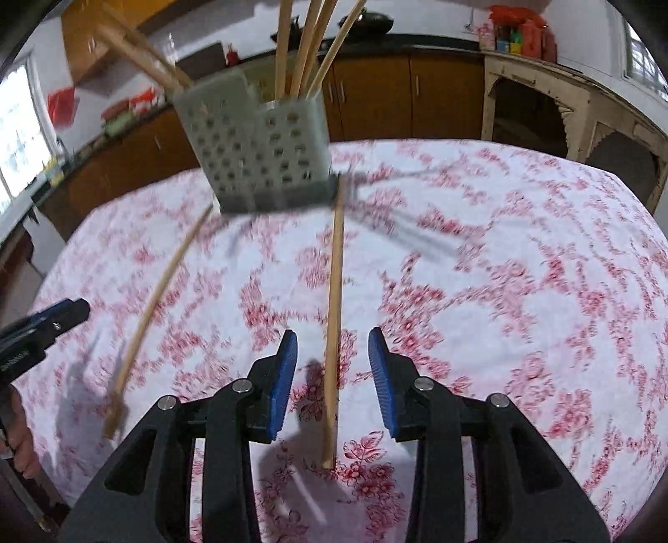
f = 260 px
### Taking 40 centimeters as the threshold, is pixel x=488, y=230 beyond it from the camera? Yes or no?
No.

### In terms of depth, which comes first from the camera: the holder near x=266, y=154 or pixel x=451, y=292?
Pixel x=451, y=292.

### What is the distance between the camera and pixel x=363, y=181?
About 26.2 centimeters.

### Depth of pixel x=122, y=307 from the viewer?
About 19.4 centimeters.

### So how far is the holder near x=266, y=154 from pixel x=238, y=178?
About 4.0 centimeters.

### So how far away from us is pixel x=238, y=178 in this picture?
About 22.2 centimeters.

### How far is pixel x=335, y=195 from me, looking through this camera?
About 25.1 centimeters.

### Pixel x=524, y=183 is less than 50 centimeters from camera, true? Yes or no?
Yes.

